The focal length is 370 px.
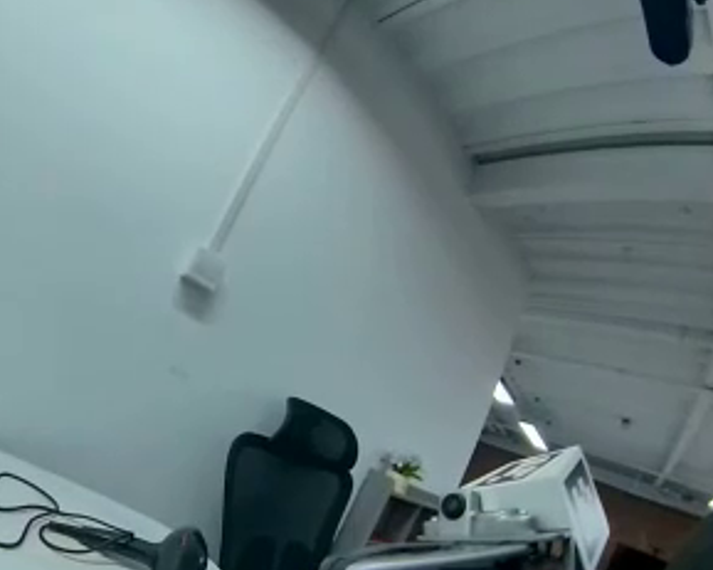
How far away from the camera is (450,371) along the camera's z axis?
1.860 meters

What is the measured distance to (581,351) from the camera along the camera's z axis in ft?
10.055

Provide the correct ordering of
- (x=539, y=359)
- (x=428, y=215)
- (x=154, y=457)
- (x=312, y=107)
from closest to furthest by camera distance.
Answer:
(x=154, y=457)
(x=312, y=107)
(x=428, y=215)
(x=539, y=359)

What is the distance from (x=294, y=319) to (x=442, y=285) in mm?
867

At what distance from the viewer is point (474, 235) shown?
6.632ft

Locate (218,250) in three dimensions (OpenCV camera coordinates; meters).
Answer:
(-0.359, -0.103, 0.964)

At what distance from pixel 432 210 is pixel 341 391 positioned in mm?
900

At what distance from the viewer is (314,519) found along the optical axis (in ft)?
3.323

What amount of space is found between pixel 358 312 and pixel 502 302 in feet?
4.166

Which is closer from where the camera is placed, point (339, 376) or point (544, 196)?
point (339, 376)

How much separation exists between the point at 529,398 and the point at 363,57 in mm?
4157

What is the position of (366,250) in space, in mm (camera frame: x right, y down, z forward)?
(36, -124, 1395)

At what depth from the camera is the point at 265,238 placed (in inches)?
42.44

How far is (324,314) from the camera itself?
1239 millimetres

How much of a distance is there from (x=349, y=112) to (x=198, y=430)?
117.7 centimetres

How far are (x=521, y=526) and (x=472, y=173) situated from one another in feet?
6.621

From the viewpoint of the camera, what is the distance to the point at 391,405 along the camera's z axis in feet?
4.949

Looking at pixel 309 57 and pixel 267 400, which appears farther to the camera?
pixel 309 57

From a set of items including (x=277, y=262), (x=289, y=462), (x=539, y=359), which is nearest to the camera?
(x=289, y=462)

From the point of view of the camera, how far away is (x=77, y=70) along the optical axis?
716 mm

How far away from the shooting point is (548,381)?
376.2cm

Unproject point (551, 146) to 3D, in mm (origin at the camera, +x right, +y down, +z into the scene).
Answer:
(906, -662, 1766)

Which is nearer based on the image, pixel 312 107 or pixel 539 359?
pixel 312 107
